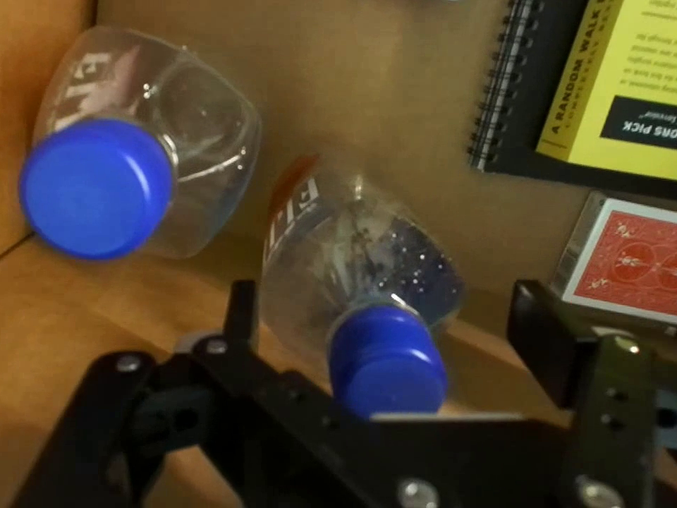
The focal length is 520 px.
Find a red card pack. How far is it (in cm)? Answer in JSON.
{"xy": [656, 262], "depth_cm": 29.6}
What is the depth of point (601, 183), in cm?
28.4
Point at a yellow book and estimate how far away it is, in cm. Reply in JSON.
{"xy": [656, 99], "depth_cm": 24.0}
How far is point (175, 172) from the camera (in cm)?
13.2
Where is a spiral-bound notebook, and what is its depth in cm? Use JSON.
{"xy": [515, 142], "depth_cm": 27.7}
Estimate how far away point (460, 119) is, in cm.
28.0
